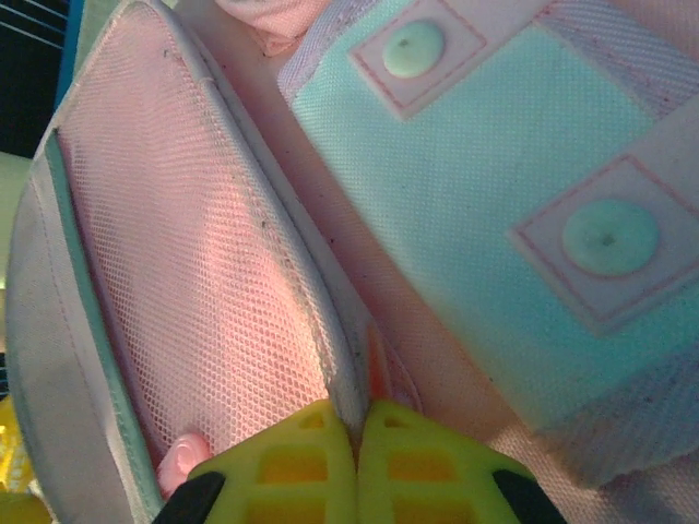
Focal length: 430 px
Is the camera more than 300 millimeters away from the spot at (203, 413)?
nope
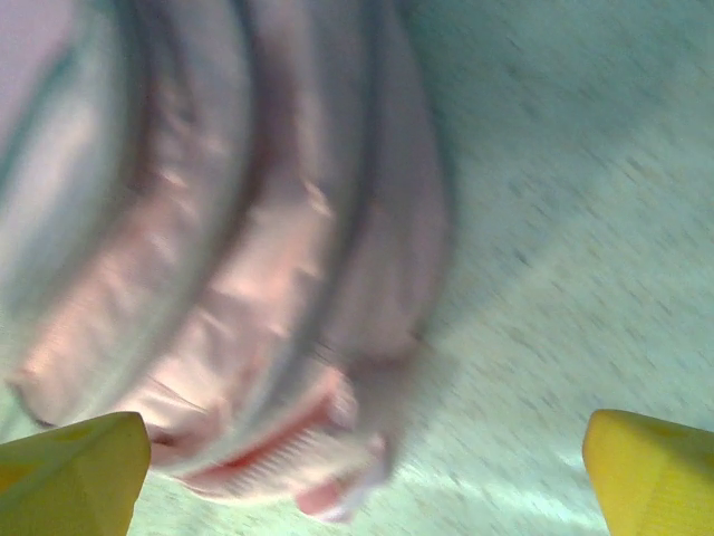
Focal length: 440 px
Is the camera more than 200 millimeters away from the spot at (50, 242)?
nope
